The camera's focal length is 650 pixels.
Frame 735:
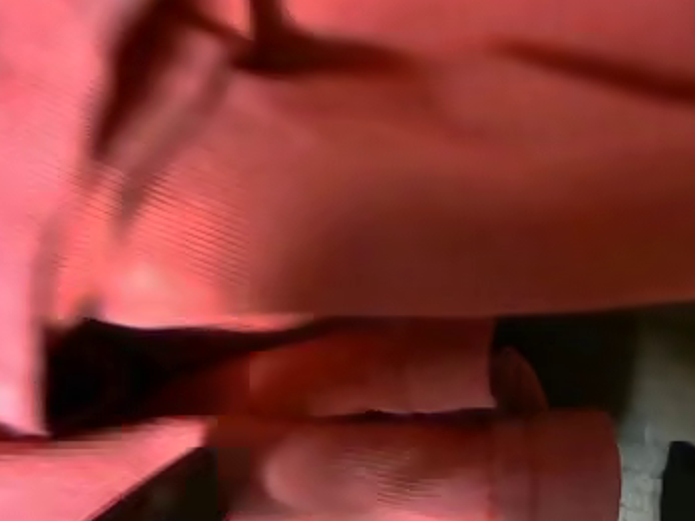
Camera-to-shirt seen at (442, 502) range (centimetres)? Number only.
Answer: 8.7
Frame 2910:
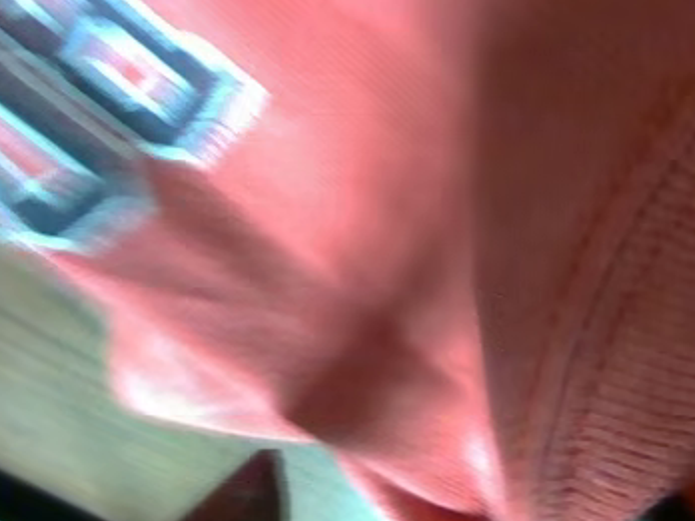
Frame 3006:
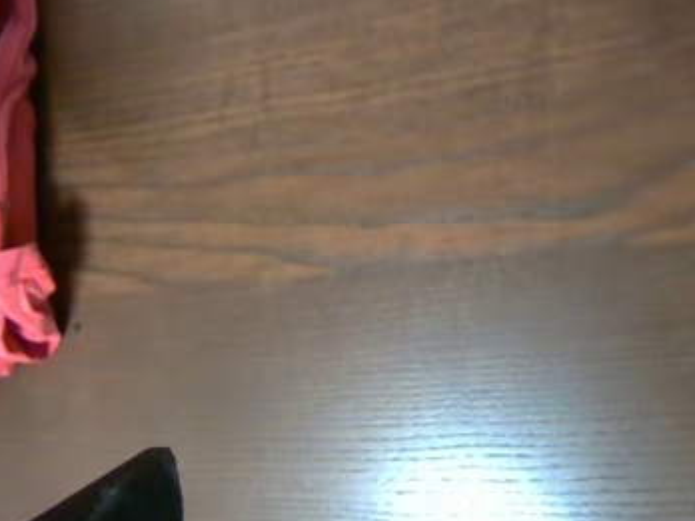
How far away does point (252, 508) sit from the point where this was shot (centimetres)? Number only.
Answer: 34.8
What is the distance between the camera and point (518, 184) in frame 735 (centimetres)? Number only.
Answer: 9.6
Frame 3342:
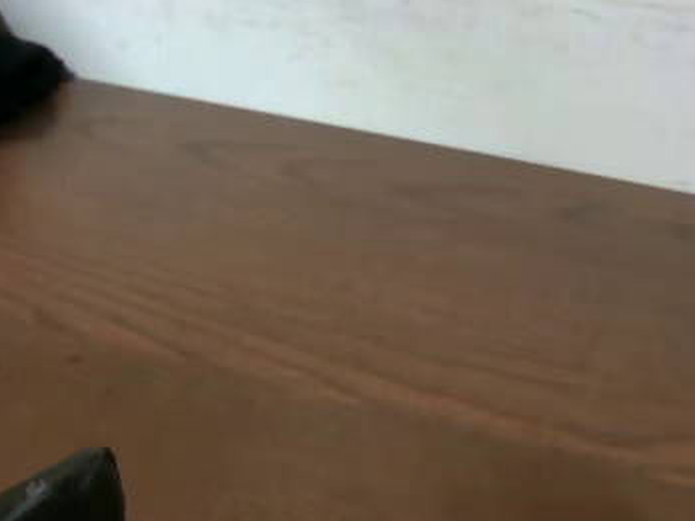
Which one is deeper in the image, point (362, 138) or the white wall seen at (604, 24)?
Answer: point (362, 138)
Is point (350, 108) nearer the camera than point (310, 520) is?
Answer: No.
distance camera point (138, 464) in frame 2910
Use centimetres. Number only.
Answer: 28.9
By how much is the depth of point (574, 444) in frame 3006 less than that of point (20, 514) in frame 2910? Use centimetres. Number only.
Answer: 7.4
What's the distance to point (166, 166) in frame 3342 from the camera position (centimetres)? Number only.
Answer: 56.4
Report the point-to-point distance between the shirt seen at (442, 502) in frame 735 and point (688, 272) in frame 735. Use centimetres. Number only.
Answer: 4.9
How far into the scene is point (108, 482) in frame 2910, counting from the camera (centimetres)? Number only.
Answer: 31.1
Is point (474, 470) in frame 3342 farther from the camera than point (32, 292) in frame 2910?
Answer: Yes.
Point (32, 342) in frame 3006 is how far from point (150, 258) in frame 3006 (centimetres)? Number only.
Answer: 8.1
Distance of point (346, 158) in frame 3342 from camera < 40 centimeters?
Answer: No.
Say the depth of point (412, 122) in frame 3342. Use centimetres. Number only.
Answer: 62.4
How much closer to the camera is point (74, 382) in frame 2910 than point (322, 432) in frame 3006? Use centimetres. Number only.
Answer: 5.3
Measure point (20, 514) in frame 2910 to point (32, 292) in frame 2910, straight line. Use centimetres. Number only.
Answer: 16.2
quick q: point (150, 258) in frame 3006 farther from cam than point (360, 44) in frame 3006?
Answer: Yes.
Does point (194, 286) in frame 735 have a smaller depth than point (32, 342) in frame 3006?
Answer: Yes.
